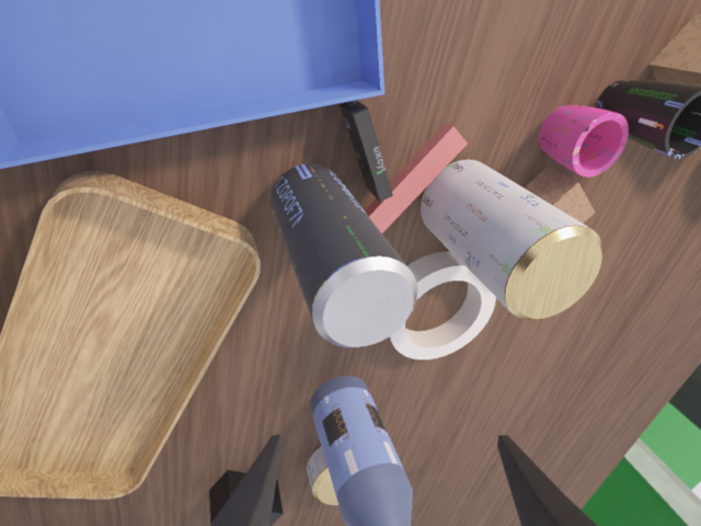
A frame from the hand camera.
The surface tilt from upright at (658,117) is 2 degrees.
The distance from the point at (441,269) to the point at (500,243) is 10.3 centimeters.
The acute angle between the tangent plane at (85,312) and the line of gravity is 90 degrees.
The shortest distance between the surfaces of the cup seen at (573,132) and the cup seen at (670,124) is 0.4 centimeters.
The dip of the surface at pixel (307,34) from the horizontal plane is 0 degrees.
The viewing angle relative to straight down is 37 degrees.
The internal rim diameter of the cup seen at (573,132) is 3.7 centimeters.
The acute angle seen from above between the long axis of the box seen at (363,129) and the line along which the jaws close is 72 degrees.
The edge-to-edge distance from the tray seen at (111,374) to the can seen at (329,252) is 2.1 centimeters.
